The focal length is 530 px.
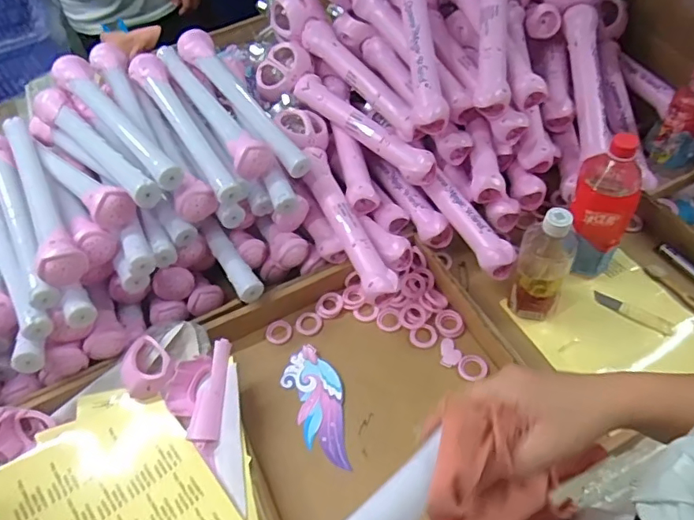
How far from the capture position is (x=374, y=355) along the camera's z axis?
0.73 metres

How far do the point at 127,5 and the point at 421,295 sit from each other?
0.96 m

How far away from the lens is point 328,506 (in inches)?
24.03

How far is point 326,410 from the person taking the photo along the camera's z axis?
68.7 cm

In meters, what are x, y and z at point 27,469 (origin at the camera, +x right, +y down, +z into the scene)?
(-0.366, 0.240, 0.605)

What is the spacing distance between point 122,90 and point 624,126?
78.4cm

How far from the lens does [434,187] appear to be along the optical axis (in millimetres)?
754

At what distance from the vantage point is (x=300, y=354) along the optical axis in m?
0.73

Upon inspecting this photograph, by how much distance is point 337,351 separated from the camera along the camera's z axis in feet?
2.40

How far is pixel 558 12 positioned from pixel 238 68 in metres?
0.49

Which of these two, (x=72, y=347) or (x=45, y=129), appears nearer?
(x=72, y=347)

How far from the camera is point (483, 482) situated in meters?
0.34

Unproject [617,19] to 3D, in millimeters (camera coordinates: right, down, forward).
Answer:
(433, -385, 844)

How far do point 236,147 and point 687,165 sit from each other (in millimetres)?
697

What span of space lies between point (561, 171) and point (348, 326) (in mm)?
404

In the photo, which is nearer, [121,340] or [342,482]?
[342,482]

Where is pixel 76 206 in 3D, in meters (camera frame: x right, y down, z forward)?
(-0.356, -0.071, 0.695)

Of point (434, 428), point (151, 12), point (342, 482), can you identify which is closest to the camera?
point (434, 428)

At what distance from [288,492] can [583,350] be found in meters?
0.42

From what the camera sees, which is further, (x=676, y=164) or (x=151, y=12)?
(x=151, y=12)

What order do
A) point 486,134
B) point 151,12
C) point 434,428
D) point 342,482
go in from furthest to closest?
point 151,12 → point 486,134 → point 342,482 → point 434,428

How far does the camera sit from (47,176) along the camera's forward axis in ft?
2.37

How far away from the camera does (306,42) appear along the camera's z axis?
0.83 m
